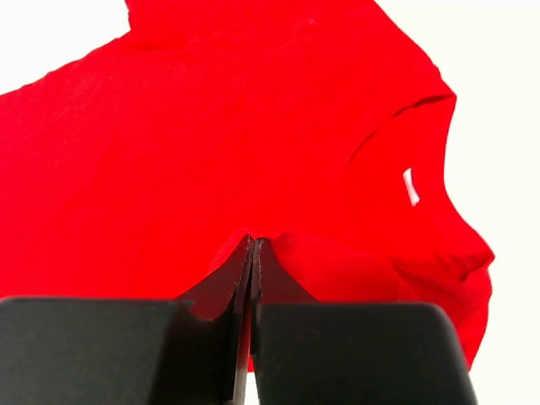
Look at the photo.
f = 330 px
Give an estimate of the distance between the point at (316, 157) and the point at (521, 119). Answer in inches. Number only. 6.2
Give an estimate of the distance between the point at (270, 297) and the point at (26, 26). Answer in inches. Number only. 20.0
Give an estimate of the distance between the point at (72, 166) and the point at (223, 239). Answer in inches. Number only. 8.2
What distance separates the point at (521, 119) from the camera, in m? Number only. 0.249
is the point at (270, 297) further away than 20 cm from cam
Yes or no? No.
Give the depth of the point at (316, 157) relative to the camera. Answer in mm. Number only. 296
